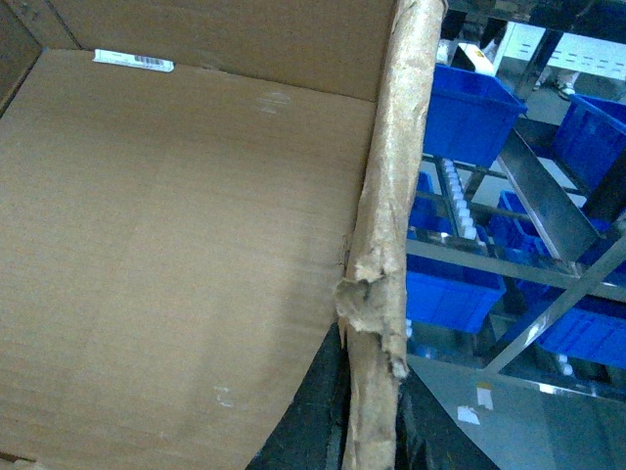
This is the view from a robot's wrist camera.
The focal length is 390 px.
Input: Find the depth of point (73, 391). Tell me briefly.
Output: Approximately 23.0 cm.
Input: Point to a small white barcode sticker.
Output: (134, 62)
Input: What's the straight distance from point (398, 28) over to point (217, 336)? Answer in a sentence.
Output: The distance is about 19.6 cm.
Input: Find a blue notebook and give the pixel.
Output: I can't spot any blue notebook.
